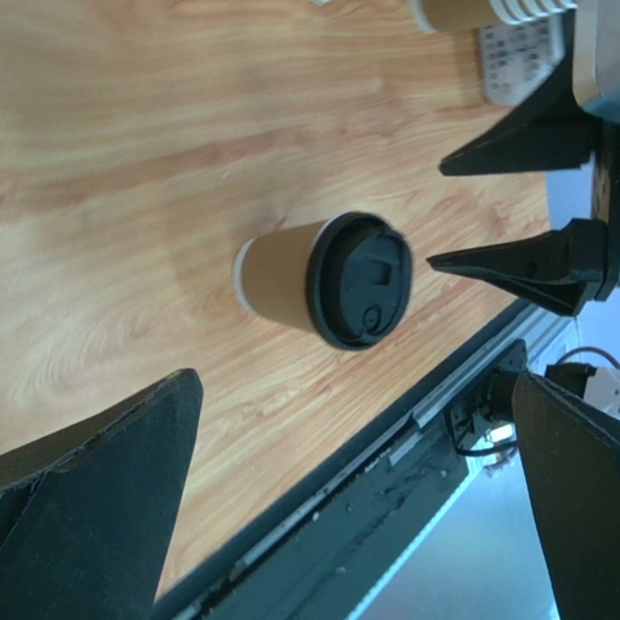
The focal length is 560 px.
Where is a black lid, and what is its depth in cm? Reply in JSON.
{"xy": [361, 261], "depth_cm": 33.7}
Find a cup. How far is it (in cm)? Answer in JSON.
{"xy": [322, 274], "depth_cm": 33.3}
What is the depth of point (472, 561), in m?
0.697
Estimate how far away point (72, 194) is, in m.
0.314
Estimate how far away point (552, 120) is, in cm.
25.1
